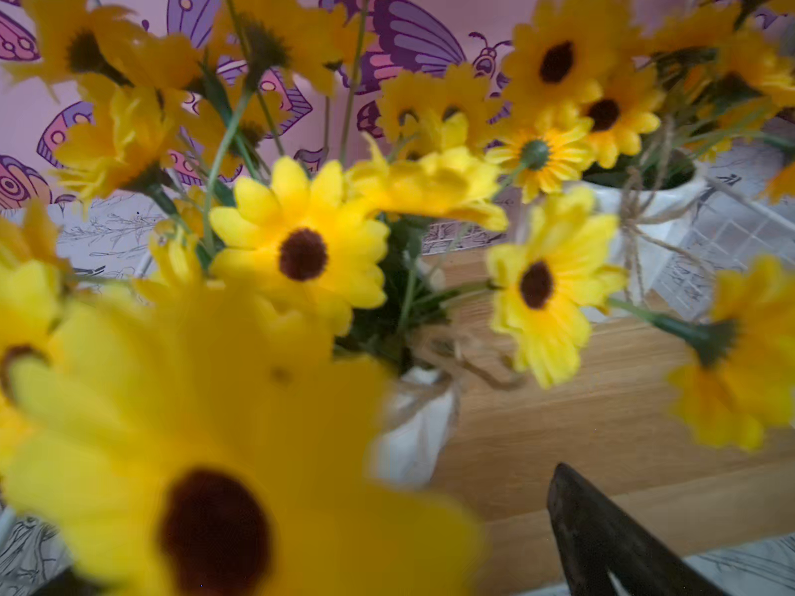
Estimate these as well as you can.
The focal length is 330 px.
### If I want the fingers aimed exactly at the white sunflower pot near (671, 201), how do I shift them without going forward? Roughly is fine. Reply in plain English.
The offset is 135 mm right and 53 mm up.

### Compute the depth of the white sunflower pot near (671, 201) in camera coordinates. Roughly is fine. Reply in plain English.
Around 156 mm.

